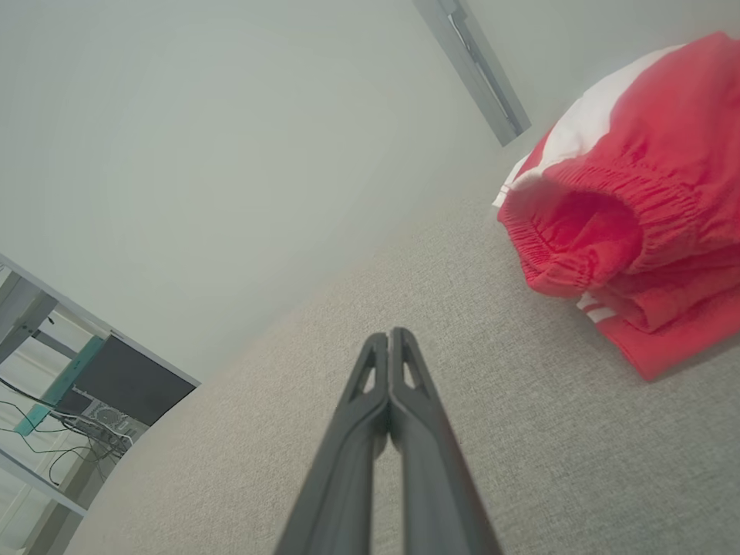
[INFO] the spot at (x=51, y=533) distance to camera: 144.7 centimetres
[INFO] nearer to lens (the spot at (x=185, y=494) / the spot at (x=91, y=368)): The spot at (x=185, y=494)
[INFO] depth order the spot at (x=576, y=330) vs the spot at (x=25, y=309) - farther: The spot at (x=25, y=309)
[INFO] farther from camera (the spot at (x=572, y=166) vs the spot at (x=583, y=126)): The spot at (x=583, y=126)
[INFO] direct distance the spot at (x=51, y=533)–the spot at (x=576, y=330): 213.1 centimetres
